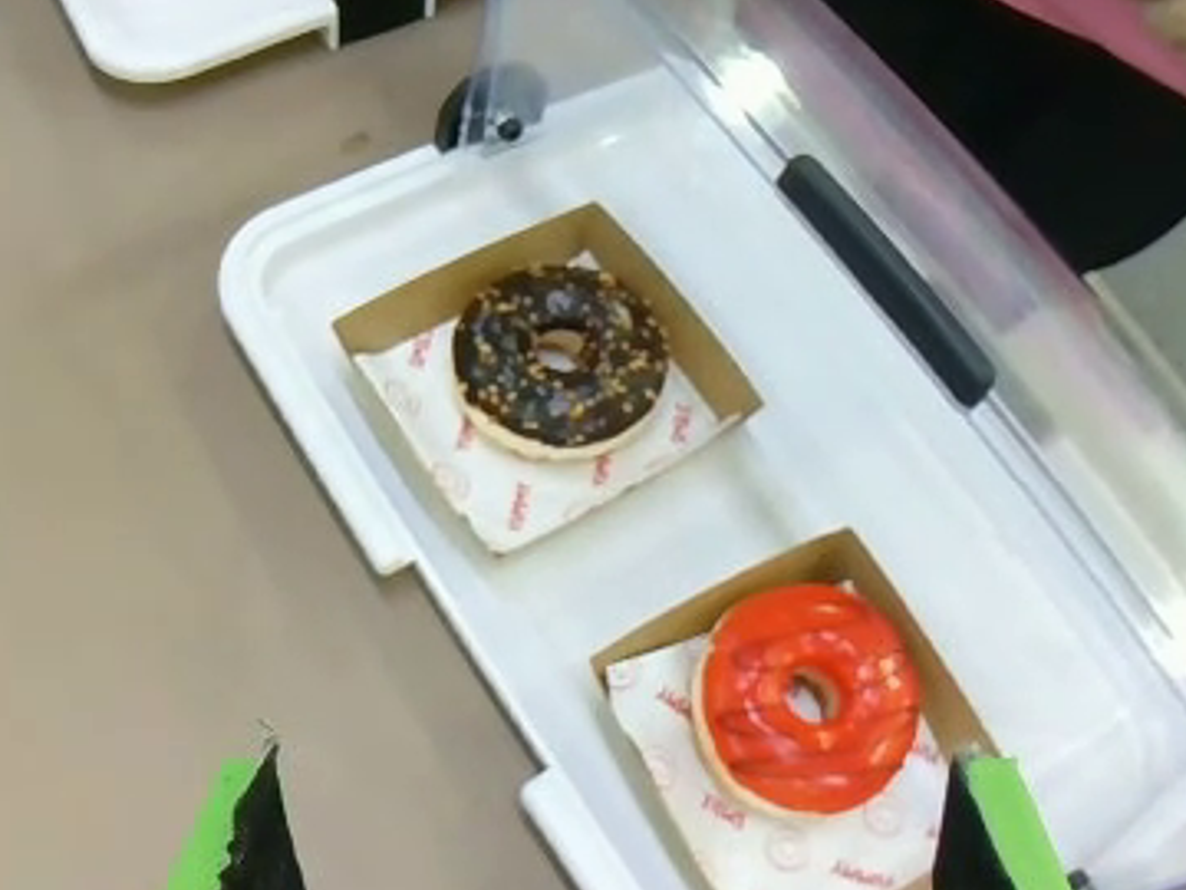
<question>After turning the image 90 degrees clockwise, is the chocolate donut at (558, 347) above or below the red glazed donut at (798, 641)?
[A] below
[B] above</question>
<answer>B</answer>
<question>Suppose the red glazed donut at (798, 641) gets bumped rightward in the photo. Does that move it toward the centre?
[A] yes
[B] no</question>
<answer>B</answer>
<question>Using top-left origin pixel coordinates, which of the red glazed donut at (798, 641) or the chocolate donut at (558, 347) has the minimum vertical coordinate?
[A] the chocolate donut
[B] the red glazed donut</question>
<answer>A</answer>
